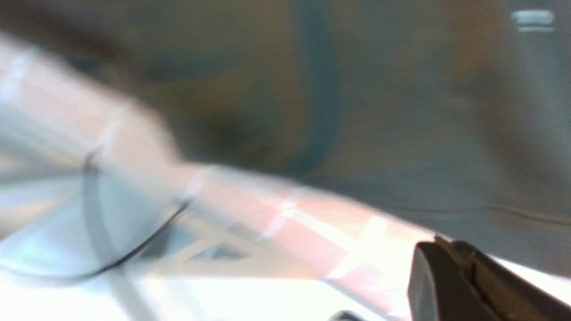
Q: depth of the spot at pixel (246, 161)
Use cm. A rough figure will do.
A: around 21 cm
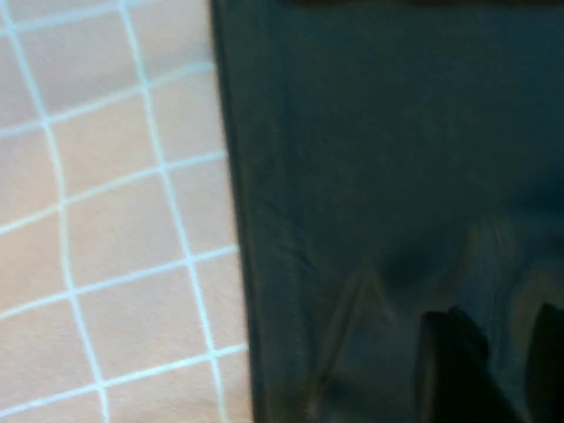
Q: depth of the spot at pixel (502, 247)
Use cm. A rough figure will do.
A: around 21 cm
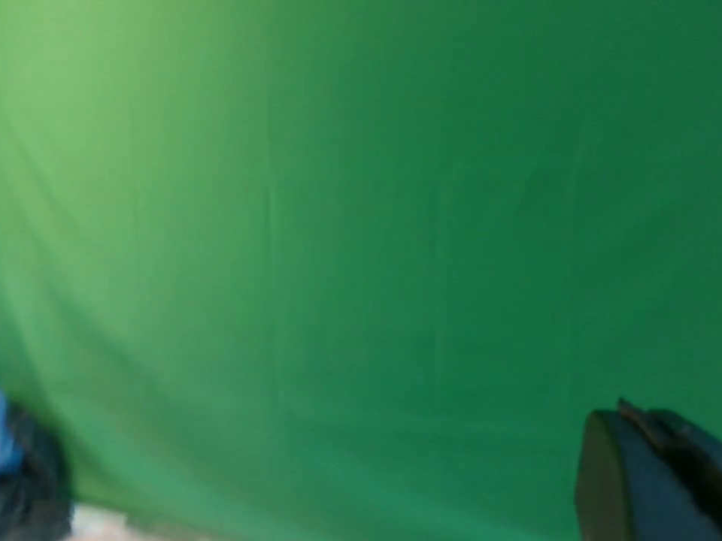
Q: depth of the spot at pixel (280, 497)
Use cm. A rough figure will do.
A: around 80 cm
